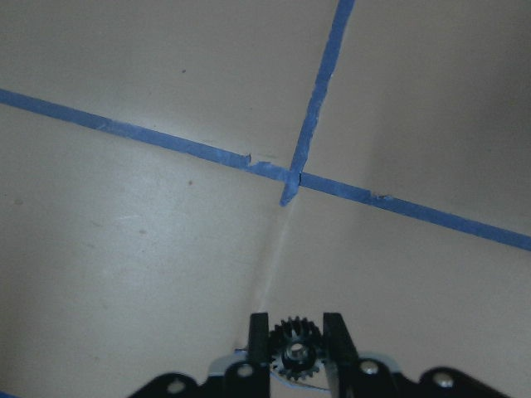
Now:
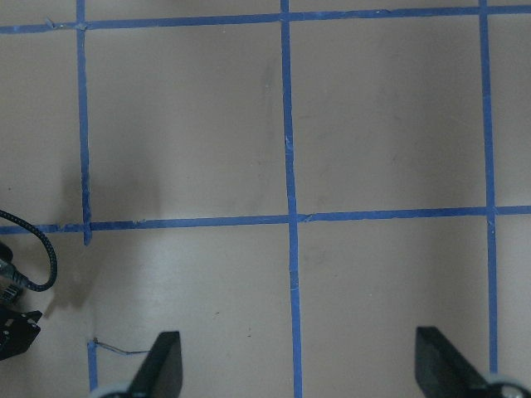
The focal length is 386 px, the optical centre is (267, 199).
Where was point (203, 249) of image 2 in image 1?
[462, 271]
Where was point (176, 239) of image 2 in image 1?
[427, 241]
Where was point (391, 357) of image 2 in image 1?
out of view
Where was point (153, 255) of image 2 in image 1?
[380, 254]
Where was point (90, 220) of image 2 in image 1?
[303, 168]
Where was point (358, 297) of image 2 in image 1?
out of view
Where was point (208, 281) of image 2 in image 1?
[450, 319]
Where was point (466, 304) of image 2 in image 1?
out of view
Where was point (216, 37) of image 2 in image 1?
out of view
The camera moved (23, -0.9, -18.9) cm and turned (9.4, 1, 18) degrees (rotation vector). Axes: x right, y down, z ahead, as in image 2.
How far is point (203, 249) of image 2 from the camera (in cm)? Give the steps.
Same point in image 1: (462, 271)
Lens distortion: small
Without the rotation = (462, 271) rotated by (-9.4, -1, -18) degrees = (483, 271)
Parallax in x = 483 - 203 = 280 px
Pixels from centre = 483 - 267 = 216 px
Depth = (focal length * move right - pixels from centre * move ahead) / parallax = (386 * 23 - 216 * (-18.9)) / 280 = (8878 - (-4082.4)) / 280 = 12960.4 / 280 = 46.3 cm
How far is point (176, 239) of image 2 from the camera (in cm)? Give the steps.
Same point in image 1: (427, 241)
Lens distortion: small
Without the rotation = (427, 241) rotated by (-9.4, -1, -18) degrees = (438, 253)
Parallax in x = 438 - 176 = 262 px
Pixels from centre = 438 - 267 = 171 px
Depth = (focal length * move right - pixels from centre * move ahead) / parallax = (386 * 23 - 171 * (-18.9)) / 262 = (8878 - (-3231.9)) / 262 = 12109.9 / 262 = 46.2 cm
